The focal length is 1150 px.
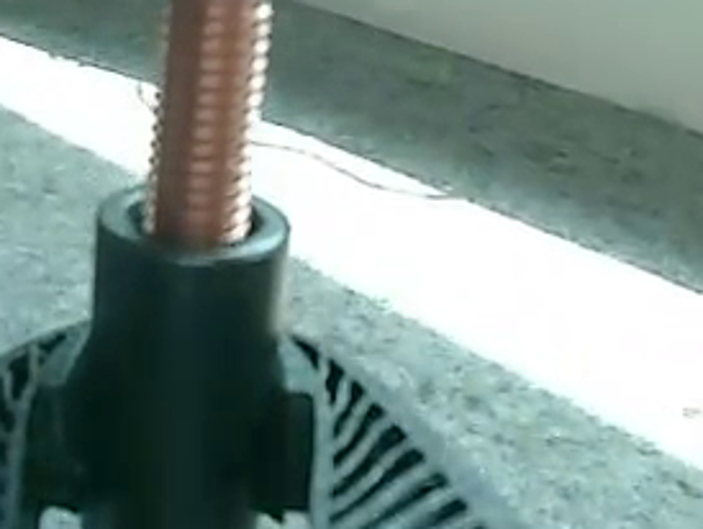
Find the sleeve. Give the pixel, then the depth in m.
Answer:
[186, 353], 0.107 m

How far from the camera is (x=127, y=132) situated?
1.513 ft

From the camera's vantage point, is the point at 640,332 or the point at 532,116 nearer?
the point at 640,332

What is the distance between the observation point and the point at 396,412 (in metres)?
0.11

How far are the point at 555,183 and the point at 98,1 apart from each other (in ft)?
0.85

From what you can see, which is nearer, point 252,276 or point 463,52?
point 252,276

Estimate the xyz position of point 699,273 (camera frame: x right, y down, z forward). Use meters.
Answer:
(0.117, 0.002, 0.410)

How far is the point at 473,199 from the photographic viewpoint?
43.8cm

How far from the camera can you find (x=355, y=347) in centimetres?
35.9

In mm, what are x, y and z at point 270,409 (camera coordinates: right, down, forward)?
(-8, 14, 114)

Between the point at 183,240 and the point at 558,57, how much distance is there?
1.469ft

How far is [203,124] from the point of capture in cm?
10.0

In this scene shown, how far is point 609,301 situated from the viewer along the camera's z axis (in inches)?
15.45

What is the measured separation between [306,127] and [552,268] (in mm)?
125

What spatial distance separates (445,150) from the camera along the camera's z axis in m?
0.47

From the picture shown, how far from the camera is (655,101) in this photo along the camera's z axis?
1.679 feet

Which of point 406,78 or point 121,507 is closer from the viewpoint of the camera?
point 121,507

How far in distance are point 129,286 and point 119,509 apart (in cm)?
2.3
